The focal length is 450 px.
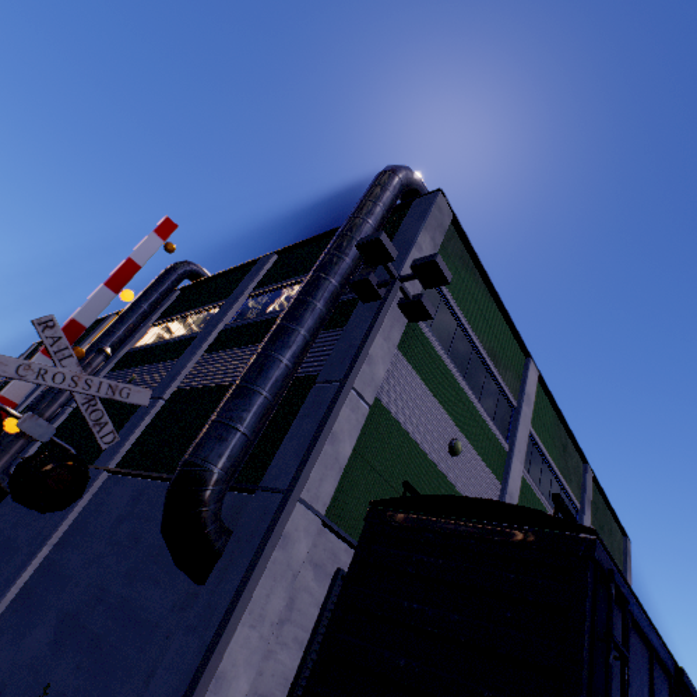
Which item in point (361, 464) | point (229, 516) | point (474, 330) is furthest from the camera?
point (474, 330)

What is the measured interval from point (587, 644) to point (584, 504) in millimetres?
19032

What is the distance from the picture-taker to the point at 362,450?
387 inches

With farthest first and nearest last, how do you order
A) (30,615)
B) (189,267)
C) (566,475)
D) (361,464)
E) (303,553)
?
(189,267), (566,475), (30,615), (361,464), (303,553)

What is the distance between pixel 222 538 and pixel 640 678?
632cm

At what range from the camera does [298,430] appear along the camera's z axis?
9.14 meters

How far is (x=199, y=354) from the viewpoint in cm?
1584

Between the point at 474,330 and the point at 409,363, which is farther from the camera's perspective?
the point at 474,330

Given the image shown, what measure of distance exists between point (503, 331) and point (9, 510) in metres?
18.1

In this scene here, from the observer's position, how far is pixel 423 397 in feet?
38.8

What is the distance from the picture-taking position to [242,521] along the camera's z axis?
826 centimetres

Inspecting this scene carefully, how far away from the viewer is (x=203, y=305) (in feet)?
66.0

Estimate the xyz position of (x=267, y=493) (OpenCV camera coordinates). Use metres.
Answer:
(-1.43, 2.61, 8.38)

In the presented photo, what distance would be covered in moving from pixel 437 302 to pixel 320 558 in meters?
7.69

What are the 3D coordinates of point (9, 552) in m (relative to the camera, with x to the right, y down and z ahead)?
(-9.53, 5.71, 13.68)

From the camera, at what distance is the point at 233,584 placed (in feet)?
24.1

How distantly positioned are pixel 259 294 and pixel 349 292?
18.7ft

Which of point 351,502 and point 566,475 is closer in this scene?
point 351,502

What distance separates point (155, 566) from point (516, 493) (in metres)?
11.0

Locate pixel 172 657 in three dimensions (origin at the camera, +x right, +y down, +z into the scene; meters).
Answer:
(-2.58, 4.56, 7.10)

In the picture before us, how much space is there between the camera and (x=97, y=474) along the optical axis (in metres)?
13.4

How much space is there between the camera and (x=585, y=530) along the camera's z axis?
4.66 m

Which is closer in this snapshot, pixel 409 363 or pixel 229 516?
pixel 229 516
